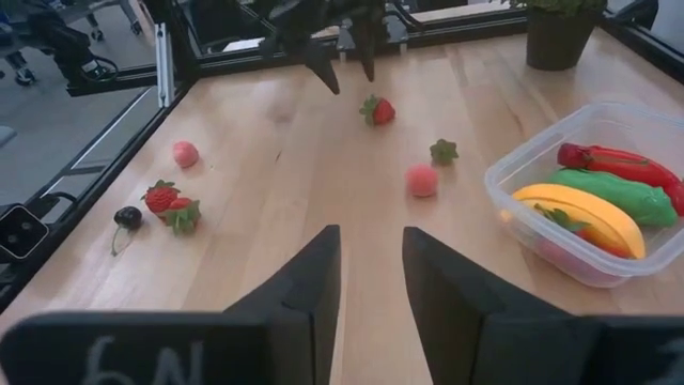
the red pepper located at x=619, y=164 from gripper fingertips:
293 millimetres
the green leafy cap located at x=376, y=109 sideways correction:
right 36 millimetres
distance, fingertips to the yellow banana located at x=578, y=214:
223 millimetres
